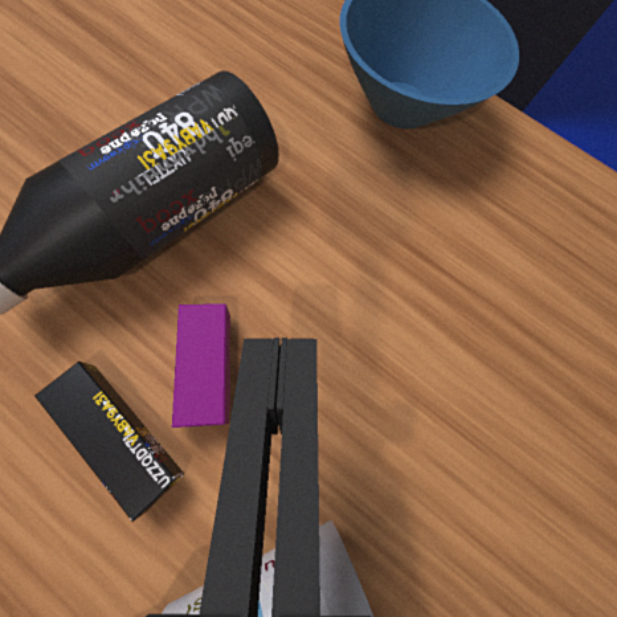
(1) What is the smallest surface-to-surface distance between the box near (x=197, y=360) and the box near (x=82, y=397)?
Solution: Roughly 14 millimeters
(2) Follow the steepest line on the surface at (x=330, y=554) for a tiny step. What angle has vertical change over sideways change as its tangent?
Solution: Roughly 53 degrees
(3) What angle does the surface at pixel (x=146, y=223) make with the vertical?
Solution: Roughly 25 degrees
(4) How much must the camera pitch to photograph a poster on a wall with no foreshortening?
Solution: Roughly 71 degrees
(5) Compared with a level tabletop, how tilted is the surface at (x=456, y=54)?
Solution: Roughly 56 degrees
